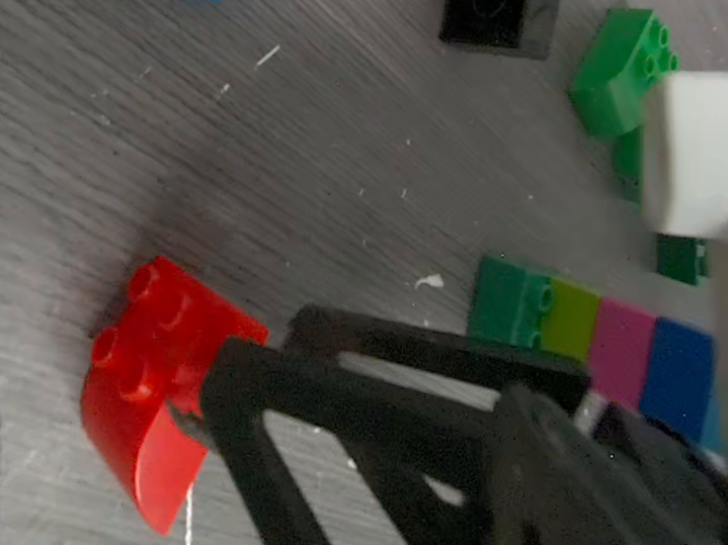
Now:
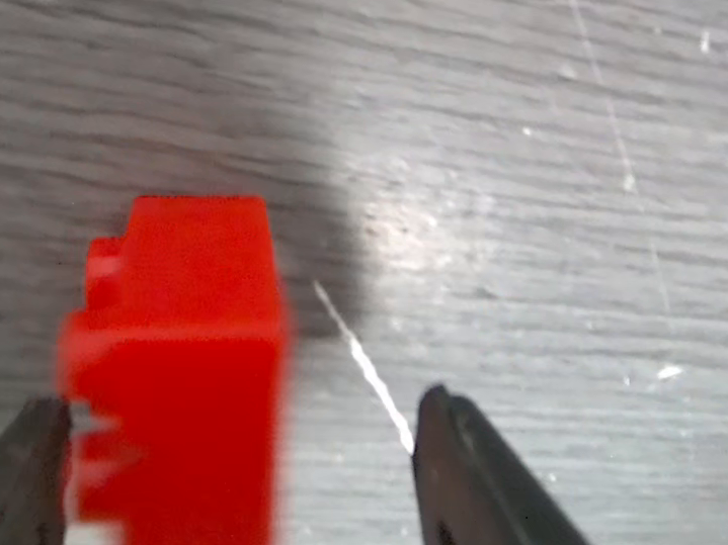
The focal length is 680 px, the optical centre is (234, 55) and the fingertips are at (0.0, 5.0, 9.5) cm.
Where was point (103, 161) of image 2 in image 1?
[97, 220]
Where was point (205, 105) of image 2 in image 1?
[156, 205]
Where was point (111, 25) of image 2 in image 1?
[128, 146]
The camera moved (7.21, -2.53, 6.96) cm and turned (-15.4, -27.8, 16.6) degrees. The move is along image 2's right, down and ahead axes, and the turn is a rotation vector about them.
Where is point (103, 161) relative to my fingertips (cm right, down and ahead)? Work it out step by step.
Same point in image 1: (97, 220)
Lens distortion: small
Corrected for the turn = (97, 220) rotated by (15.4, 27.8, -16.6) degrees = (458, 19)
Parallax in x = 458 - 103 = 355 px
Pixels from centre = 458 - 234 = 224 px
Depth = (focal length * move right - pixels from centre * move ahead) / parallax = (680 * 7.21 - 224 * 6.96) / 355 = (4902.8 - 1559.04) / 355 = 3343.76 / 355 = 9.4 cm
Right of the camera = (x - centre x) * depth / focal length = (103 - 234) * 9.4 / 680 = -1.8 cm
Down from the camera = (y - centre y) * depth / focal length = (161 - 55) * 9.4 / 680 = 1.5 cm
Offset = (right, down, depth) - fingertips = (-1.8, 1.5, 9.4) - (0.0, 5.0, 9.5) = (-1.8, -3.5, -0.1) cm
If I closed now, would that point be between the fingertips? no
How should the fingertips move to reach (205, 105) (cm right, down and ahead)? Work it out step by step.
Same point in image 1: (156, 205)
Lens distortion: small
Corrected for the turn = (156, 205) rotated by (15.4, 27.8, -16.6) degrees = (516, -11)
Parallax in x = 516 - 205 = 311 px
Pixels from centre = 516 - 234 = 282 px
Depth = (focal length * move right - pixels from centre * move ahead) / parallax = (680 * 7.21 - 282 * 6.96) / 311 = (4902.8 - 1962.72) / 311 = 2940.08 / 311 = 9.5 cm
Right of the camera = (x - centre x) * depth / focal length = (205 - 234) * 9.5 / 680 = -0.4 cm
Down from the camera = (y - centre y) * depth / focal length = (105 - 55) * 9.5 / 680 = 0.7 cm
Offset = (right, down, depth) - fingertips = (-0.4, 0.7, 9.5) - (0.0, 5.0, 9.5) = (-0.4, -4.3, 0.0) cm
If I closed now, would that point be between the fingertips? no
